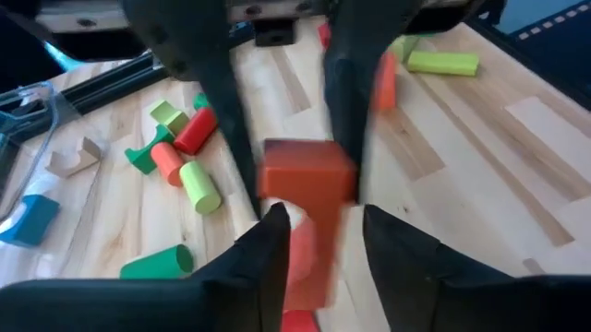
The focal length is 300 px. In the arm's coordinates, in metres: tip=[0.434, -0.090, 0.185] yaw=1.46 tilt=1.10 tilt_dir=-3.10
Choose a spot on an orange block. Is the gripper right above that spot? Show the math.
Orange block: at (307, 175)
Where the gripper would land: (326, 220)
Offset right in the picture ≈ -0.001 m
Offset up in the picture ≈ 0.005 m
Picture right, in the arm's axes = (cos(yaw), sin(yaw)) = (cos(1.46), sin(1.46)) = (0.111, 0.994)
Picture up, in the arm's axes = (-sin(yaw), cos(yaw)) = (-0.994, 0.111)
Move = offset right · picture right + offset up · picture up = -0.001 · (0.111, 0.994) + 0.005 · (-0.994, 0.111) = (-0.005, 0.000) m
Goal = tip + move = (0.434, -0.090) + (-0.005, 0.000) = (0.429, -0.090) m
Length of the move = √((-0.005)² + 0.000²) = 0.005 m
Lined up (within 0.02 m)? 0.005 < 0.02, so yes
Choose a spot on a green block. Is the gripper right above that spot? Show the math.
Green block: at (454, 64)
Where the gripper would land: (326, 220)
Offset right in the picture ≈ 0.137 m
Offset up in the picture ≈ 0.257 m
Picture right, in the arm's axes = (cos(yaw), sin(yaw)) = (cos(1.46), sin(1.46)) = (0.111, 0.994)
Picture up, in the arm's axes = (-sin(yaw), cos(yaw)) = (-0.994, 0.111)
Move = offset right · picture right + offset up · picture up = 0.137 · (0.111, 0.994) + 0.257 · (-0.994, 0.111) = (-0.240, 0.165) m
Goal = tip + move = (0.434, -0.090) + (-0.240, 0.165) = (0.194, 0.075) m
Length of the move = √((-0.240)² + 0.165²) = 0.291 m
Lined up (within 0.02 m)? 0.291 ≥ 0.02, so no
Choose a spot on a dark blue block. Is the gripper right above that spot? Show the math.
Dark blue block: at (23, 235)
Where the gripper would land: (326, 220)
Offset right in the picture ≈ -0.398 m
Offset up in the picture ≈ 0.119 m, ignoring height (the point only appears below the landing spot because of the viewpoint)
Picture right, in the arm's axes = (cos(yaw), sin(yaw)) = (cos(1.46), sin(1.46)) = (0.111, 0.994)
Picture up, in the arm's axes = (-sin(yaw), cos(yaw)) = (-0.994, 0.111)
Move = offset right · picture right + offset up · picture up = -0.398 · (0.111, 0.994) + 0.119 · (-0.994, 0.111) = (-0.162, -0.382) m
Goal = tip + move = (0.434, -0.090) + (-0.162, -0.382) = (0.272, -0.472) m
Length of the move = √((-0.162)² + (-0.382)²) = 0.415 m
Lined up (within 0.02 m)? 0.415 ≥ 0.02, so no
